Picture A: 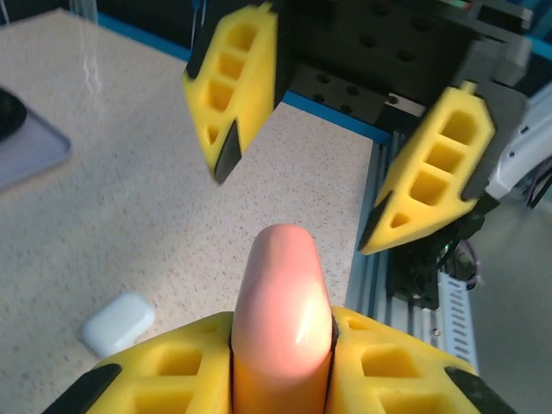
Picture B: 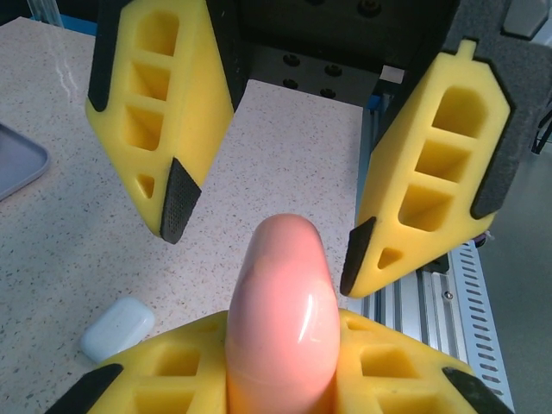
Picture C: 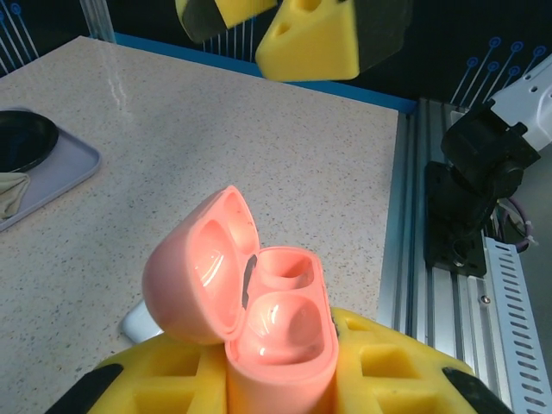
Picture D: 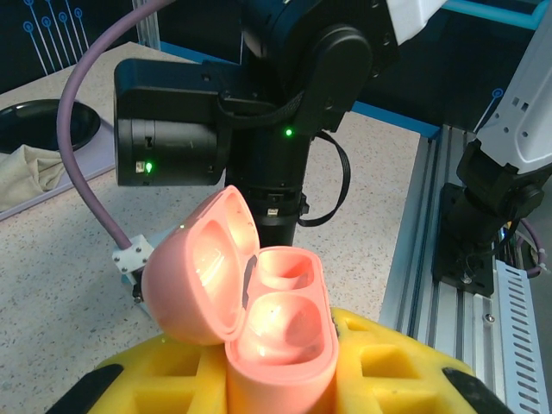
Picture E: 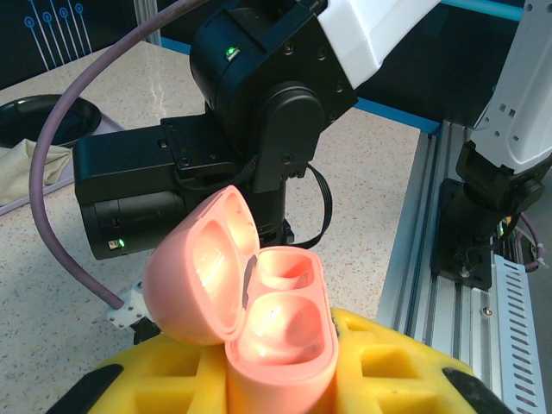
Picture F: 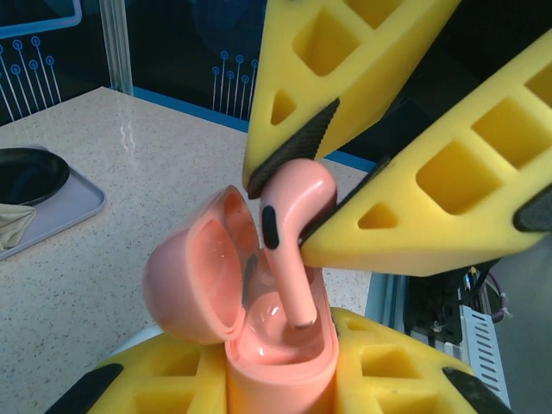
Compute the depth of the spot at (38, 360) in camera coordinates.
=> about 12.7 inches
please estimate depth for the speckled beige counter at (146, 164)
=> about 23.5 inches
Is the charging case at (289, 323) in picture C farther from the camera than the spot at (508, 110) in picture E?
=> nope
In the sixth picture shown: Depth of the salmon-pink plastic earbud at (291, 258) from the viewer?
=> about 2.4 inches
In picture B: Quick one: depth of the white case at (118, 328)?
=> about 11.6 inches
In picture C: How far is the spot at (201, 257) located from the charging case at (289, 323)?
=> about 1.0 inches
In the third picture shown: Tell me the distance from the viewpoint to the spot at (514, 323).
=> about 14.2 inches
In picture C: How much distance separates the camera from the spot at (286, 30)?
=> about 4.9 inches
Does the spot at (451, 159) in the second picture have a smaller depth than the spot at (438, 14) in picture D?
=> yep
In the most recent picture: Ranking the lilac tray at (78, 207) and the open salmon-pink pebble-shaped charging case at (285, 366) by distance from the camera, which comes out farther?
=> the lilac tray
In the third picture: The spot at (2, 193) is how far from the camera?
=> about 15.4 inches
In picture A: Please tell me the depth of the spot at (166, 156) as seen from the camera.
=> about 19.2 inches
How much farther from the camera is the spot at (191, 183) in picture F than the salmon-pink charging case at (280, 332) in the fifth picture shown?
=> 19.9 inches
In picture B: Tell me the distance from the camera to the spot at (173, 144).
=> about 3.3 inches
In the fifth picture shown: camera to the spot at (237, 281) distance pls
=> about 2.9 inches
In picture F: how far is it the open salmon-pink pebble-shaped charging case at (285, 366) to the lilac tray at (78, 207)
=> about 20.3 inches
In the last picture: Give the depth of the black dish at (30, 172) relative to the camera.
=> about 19.9 inches
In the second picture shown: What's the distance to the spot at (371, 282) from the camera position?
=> about 3.3 inches
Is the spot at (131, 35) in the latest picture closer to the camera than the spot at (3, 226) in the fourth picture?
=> nope
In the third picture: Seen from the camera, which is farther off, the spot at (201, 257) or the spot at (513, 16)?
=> the spot at (513, 16)
